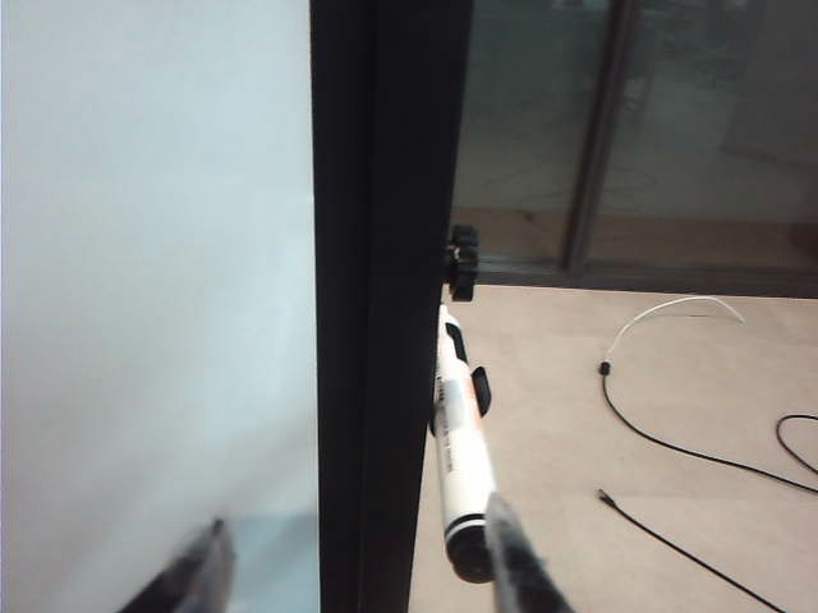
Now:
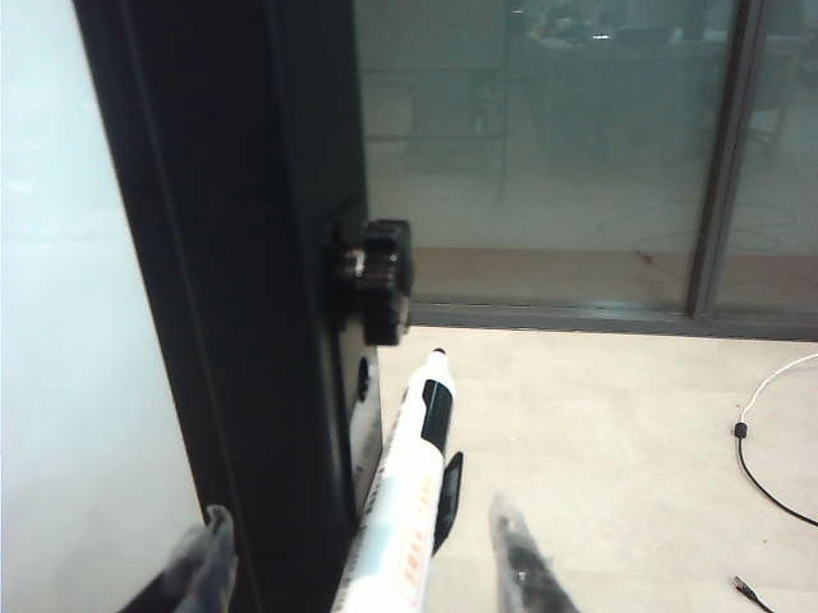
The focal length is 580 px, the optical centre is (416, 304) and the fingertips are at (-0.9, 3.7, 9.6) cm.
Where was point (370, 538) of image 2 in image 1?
[453, 411]
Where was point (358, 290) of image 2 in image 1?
[458, 271]
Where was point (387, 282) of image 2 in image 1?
[473, 268]
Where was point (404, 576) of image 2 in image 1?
[476, 428]
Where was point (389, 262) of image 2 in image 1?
[472, 254]
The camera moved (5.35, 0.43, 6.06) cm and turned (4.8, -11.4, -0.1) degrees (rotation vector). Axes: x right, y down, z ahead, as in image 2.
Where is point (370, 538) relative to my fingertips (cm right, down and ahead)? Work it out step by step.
Same point in image 1: (453, 411)
Lens distortion: small
With the camera's turn undone = (453, 411) rotated by (-4.8, 11.4, 0.1) degrees = (574, 467)
Parallax in x = 574 − 370 = 204 px
Pixels from centre = 574 − 416 = 158 px
Depth = (focal length × move right − pixels from centre × move ahead) / parallax = (580 × 5.35 − 158 × 6.06) / 204 = (3103 − 957.48) / 204 = 2145.52 / 204 = 10.5 cm
Right of the camera = (x − centre x) × depth / focal length = (370 − 416) × 10.5 / 580 = -0.8 cm
Down from the camera = (y − centre y) × depth / focal length = (538 − 304) × 10.5 / 580 = 4.2 cm
From the fingertips = (right, down, depth) − fingertips = (-0.8, 4.2, 10.5) − (-0.9, 3.7, 9.6) = (0.1, 0.5, 0.9) cm
If I closed now, would that point be between the fingertips? maybe
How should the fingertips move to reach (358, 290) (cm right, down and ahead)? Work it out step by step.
Same point in image 1: (458, 271)
Lens distortion: small
With the camera's turn undone = (458, 271) rotated by (-4.8, 11.4, 0.1) degrees = (577, 320)
Parallax in x = 577 − 358 = 219 px
Pixels from centre = 577 − 416 = 161 px
Depth = (focal length × move right − pixels from centre × move ahead) / parallax = (580 × 5.35 − 161 × 6.06) / 219 = (3103 − 975.66) / 219 = 2127.34 / 219 = 9.7 cm
Right of the camera = (x − centre x) × depth / focal length = (358 − 416) × 9.7 / 580 = -1.0 cm
Down from the camera = (y − centre y) × depth / focal length = (290 − 304) × 9.7 / 580 = -0.2 cm
From the fingertips = (right, down, depth) − fingertips = (-1.0, -0.2, 9.7) − (-0.9, 3.7, 9.6) = (-0.1, -3.9, 0.1) cm
If I closed now, would that point be between the fingertips? no
